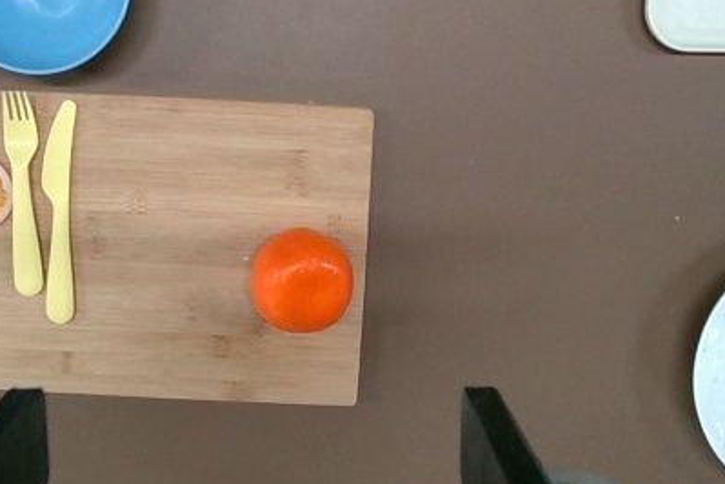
<question>teleop check: sideways distance from claw to the bamboo cutting board at 182,182 in centimeters? A rough figure will do.</question>
<answer>left 8 centimetres</answer>
<question>How far forward must the end effector still travel before its fingertips draw level with the bamboo cutting board at 182,182 in centimeters? A rough figure will do.</question>
<answer>about 38 centimetres</answer>
<question>how far away is the small round bright orange fruit at 304,275 from the camera in this shot
Give it in centimeters. A rough figure will do.</question>
<answer>about 49 centimetres</answer>
<question>Please say if the small round bright orange fruit at 304,275 is on the left or right of the tool.</question>
<answer>right</answer>
